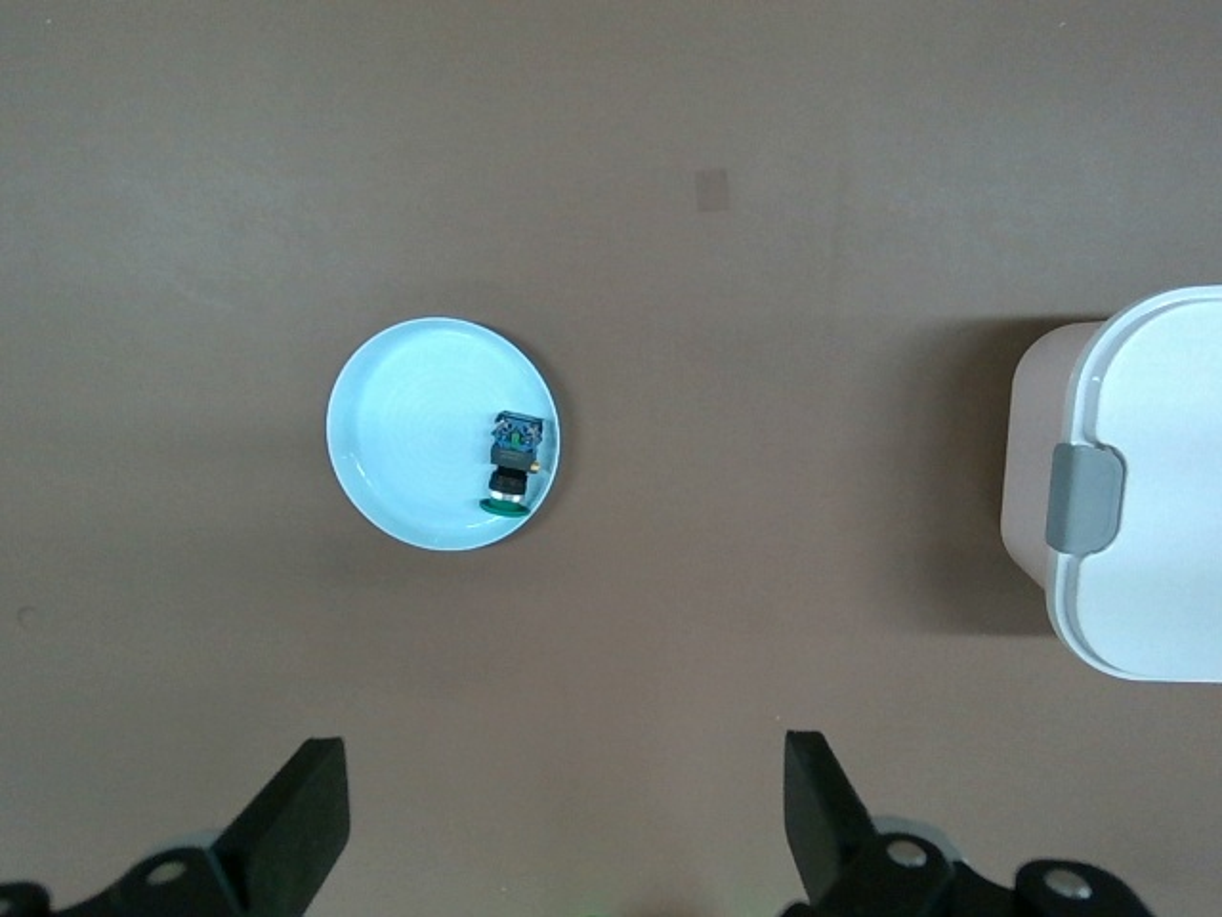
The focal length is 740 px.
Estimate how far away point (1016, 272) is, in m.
0.545
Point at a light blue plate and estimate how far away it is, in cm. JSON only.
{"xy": [417, 396], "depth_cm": 58.9}
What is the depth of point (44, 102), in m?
0.559
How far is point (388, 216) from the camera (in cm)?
56.2
